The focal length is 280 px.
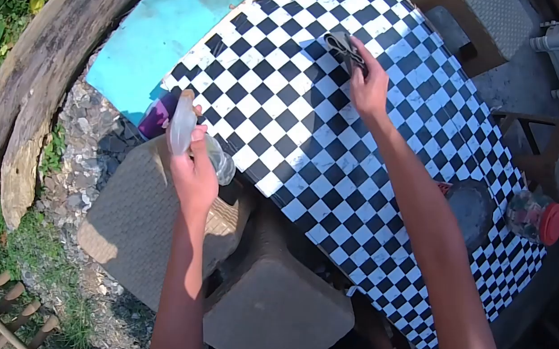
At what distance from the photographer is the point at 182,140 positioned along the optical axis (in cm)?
34.5

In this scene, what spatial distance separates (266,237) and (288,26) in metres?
0.477

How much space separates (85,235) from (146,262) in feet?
0.491

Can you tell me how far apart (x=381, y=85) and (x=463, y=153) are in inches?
13.39

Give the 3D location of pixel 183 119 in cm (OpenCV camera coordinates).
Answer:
(-12.7, -7.5, 34.7)

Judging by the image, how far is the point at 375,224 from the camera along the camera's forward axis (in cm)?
60.0

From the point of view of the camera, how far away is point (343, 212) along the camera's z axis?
0.592 m

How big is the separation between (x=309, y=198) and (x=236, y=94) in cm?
26.8

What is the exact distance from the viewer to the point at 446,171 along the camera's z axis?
59.3cm

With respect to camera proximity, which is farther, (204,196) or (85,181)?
(85,181)

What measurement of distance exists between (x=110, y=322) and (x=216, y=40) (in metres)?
1.316

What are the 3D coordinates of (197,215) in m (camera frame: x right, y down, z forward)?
(-0.114, 0.055, 0.368)

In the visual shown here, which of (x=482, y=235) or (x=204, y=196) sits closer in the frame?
(x=204, y=196)

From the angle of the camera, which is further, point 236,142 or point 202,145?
point 236,142

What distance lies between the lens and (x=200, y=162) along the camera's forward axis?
371 mm

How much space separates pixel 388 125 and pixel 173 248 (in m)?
0.373

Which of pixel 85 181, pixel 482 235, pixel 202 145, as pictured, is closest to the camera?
pixel 202 145

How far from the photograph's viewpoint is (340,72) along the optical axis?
560 millimetres

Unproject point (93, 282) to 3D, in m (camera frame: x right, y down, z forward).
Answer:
(-0.852, 0.477, 0.977)

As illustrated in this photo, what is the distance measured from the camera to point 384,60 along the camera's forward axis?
55.9cm

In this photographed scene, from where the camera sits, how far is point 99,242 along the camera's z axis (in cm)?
47.6

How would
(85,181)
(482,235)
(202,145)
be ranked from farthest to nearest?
(85,181), (482,235), (202,145)

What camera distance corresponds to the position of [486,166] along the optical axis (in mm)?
597
